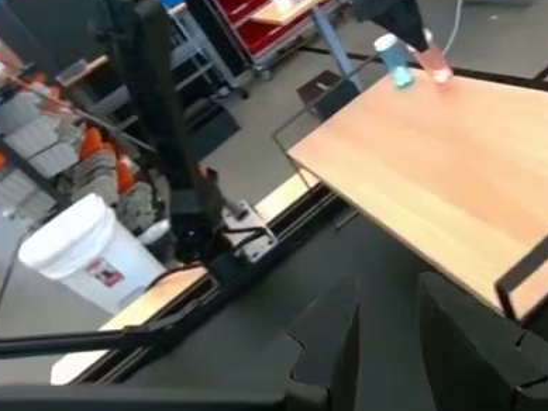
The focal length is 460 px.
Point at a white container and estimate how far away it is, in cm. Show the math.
Location: (82, 251)
Opposite edges: (65, 285), (123, 227)
Apparent size = sqrt((123 - 65)**2 + (285 - 227)**2) = 82 px
True size ~ 39.5 cm
Depth = focal length * true size / apparent size = 460 * 39.5 / 82 = 221.6 cm
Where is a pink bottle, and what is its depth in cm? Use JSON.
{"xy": [430, 58], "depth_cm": 48.2}
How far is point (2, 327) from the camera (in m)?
3.000
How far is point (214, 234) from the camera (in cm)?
63.5
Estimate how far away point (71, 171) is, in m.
2.624
